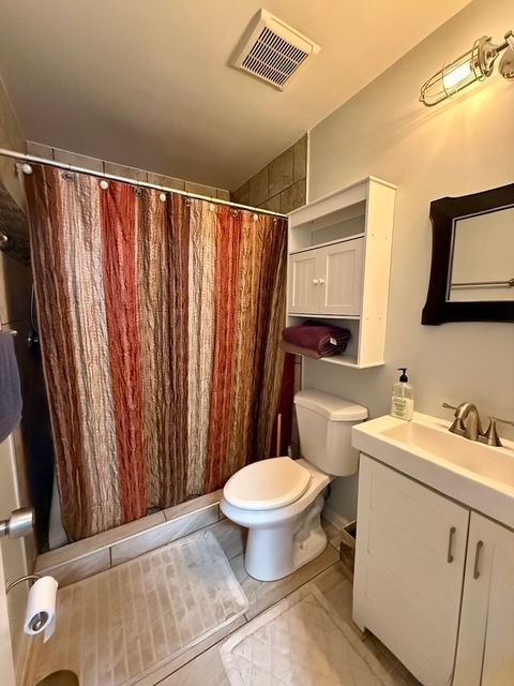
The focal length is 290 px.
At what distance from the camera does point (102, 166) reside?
2088mm

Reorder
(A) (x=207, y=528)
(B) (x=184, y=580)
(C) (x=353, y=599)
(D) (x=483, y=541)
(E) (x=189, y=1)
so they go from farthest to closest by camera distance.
(A) (x=207, y=528)
(B) (x=184, y=580)
(C) (x=353, y=599)
(E) (x=189, y=1)
(D) (x=483, y=541)

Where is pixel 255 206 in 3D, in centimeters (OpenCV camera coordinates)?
(-1, -106, 222)

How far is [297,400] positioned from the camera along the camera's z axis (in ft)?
5.48

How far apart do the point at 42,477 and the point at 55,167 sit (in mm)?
1677

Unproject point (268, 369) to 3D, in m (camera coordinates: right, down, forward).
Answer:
(0.08, 0.18, 1.93)

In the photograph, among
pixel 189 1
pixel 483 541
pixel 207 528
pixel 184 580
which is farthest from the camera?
pixel 207 528

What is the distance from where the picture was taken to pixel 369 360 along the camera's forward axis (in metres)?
1.37

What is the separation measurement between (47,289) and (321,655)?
1.89 m

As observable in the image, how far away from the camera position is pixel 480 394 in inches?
42.3

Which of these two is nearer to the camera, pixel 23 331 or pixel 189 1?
pixel 189 1

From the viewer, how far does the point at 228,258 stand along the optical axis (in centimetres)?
168

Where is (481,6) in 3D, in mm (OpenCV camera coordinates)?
(786, -1177, 1001)

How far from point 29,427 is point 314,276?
1729 millimetres

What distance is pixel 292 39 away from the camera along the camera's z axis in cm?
113

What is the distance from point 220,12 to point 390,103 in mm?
796

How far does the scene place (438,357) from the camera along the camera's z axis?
47.1 inches

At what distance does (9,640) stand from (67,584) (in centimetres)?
97

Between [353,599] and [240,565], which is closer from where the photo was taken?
[353,599]

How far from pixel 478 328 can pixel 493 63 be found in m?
0.88

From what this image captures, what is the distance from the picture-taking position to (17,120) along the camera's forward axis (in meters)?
1.60

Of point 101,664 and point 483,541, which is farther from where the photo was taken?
point 101,664

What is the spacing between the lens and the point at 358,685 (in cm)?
102
